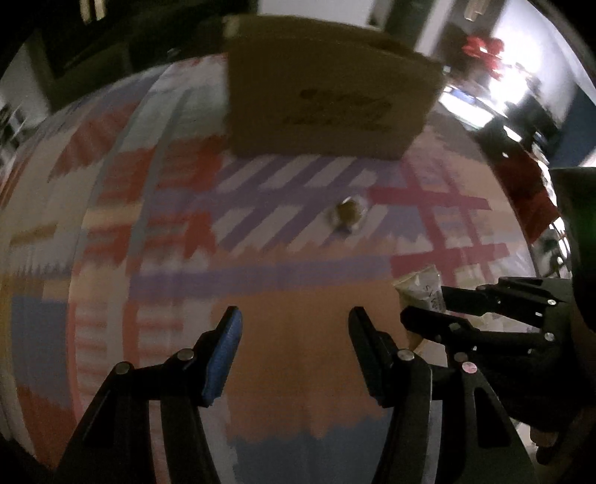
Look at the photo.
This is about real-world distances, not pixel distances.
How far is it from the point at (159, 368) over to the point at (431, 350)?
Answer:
230 mm
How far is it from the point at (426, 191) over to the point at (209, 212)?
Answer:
276 mm
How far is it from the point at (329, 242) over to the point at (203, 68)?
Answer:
495 mm
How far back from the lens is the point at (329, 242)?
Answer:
220 mm
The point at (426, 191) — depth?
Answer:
270 mm
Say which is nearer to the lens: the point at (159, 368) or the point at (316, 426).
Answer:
The point at (159, 368)
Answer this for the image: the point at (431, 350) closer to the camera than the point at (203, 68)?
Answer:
Yes
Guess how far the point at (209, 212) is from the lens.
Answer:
216 mm
